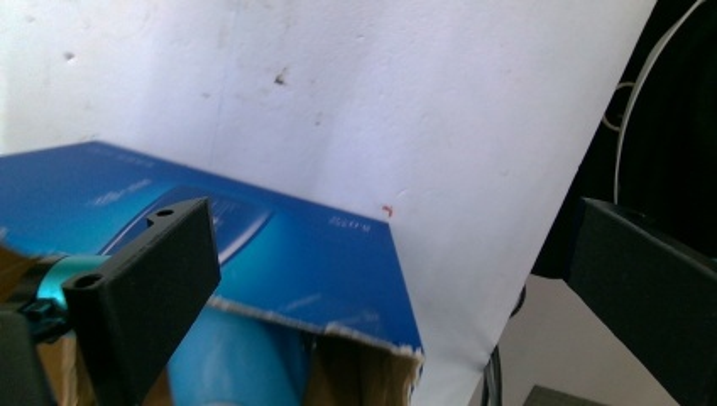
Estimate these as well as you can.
From the camera, how far is point (499, 200)? Give it in mm. Leave out the unit.
315

How far away does point (290, 139) sit from the point where this was shot? Give it in mm. Leave out the unit.
293

Which of these two is further from the camera: point (445, 276), point (362, 26)?
point (445, 276)

